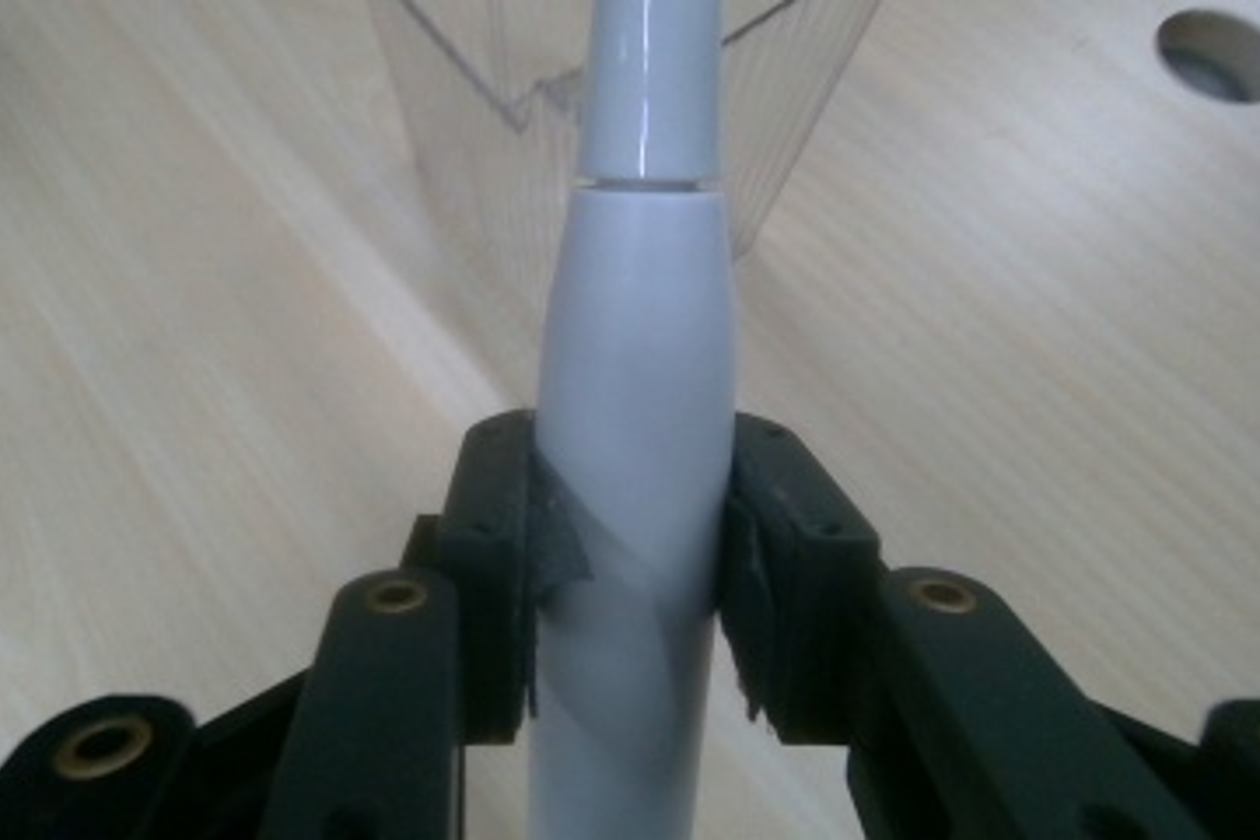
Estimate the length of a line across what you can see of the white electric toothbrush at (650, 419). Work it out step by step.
Physical size: about 2.2 cm
Endpoints: (537, 418), (729, 421)
Size in the image = sqrt((729 - 537)^2 + (421 - 418)^2) = 192 px
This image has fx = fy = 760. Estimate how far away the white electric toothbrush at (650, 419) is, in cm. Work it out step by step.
Distance = focal length * physical size / size in the image = 760 * 2.2 / 192 = 8.7 cm
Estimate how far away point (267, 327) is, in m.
0.242
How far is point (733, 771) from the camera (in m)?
0.197
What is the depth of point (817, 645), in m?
0.075
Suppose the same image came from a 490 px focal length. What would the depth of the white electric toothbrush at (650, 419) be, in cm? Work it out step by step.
Distance = focal length * physical size / size in the image = 490 * 2.2 / 192 = 5.6 cm
